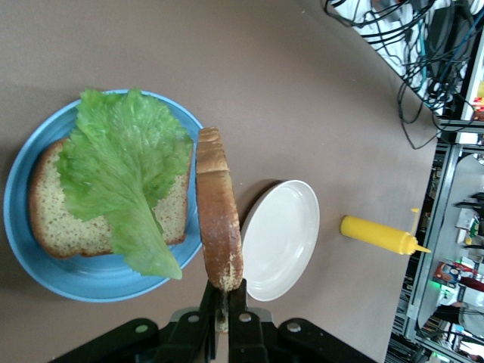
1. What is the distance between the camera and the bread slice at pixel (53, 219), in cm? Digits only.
23.5
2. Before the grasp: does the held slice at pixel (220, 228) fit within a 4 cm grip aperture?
yep
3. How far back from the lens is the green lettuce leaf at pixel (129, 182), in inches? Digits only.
9.6
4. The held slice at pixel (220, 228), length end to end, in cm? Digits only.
8.9
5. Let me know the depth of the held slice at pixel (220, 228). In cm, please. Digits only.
12.6
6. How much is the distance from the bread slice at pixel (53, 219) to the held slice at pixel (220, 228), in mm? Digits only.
181
